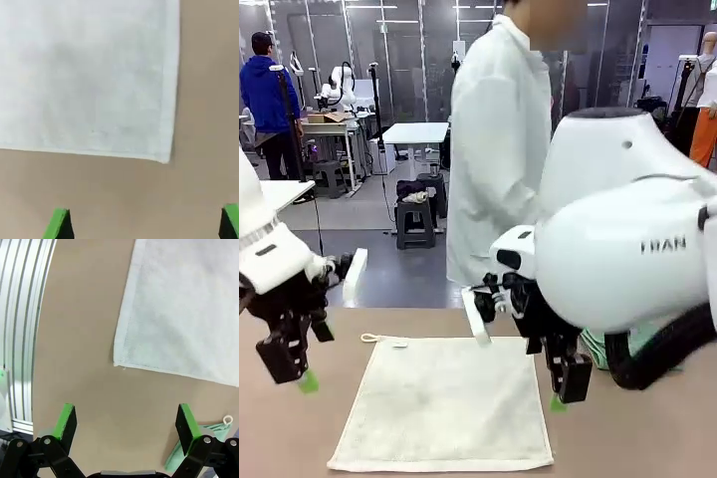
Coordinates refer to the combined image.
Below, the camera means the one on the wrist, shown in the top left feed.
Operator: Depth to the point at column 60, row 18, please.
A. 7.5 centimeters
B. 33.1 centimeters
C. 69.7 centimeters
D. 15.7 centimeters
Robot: B
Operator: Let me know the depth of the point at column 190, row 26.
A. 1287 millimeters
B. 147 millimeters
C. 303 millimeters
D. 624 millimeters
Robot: C
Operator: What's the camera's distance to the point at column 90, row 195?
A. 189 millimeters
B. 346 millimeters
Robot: B
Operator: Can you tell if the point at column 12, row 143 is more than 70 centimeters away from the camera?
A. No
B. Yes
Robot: A
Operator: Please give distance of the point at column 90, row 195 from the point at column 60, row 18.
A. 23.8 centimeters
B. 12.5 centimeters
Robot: A
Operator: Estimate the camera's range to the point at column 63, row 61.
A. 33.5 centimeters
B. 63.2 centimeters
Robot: A
